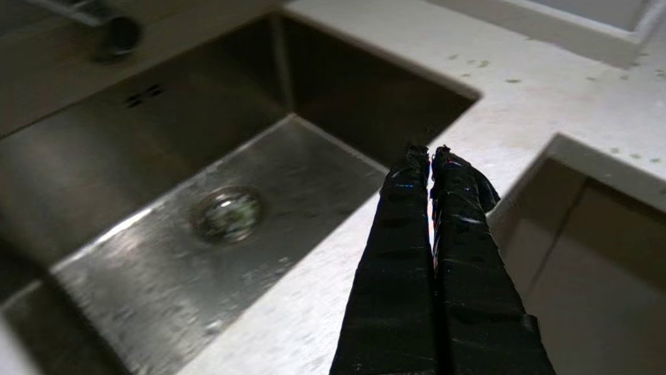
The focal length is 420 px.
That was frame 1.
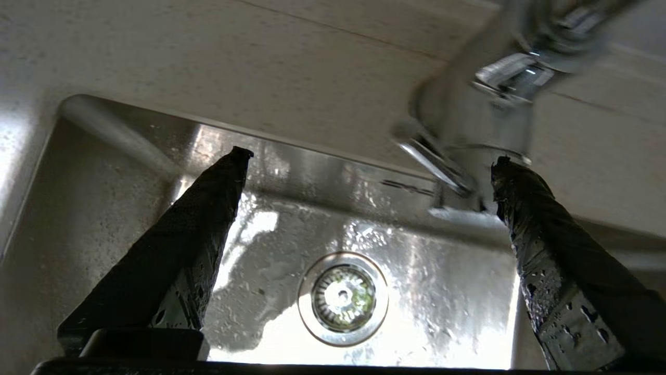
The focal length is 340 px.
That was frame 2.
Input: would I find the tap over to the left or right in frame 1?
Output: left
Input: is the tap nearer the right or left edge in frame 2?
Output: right
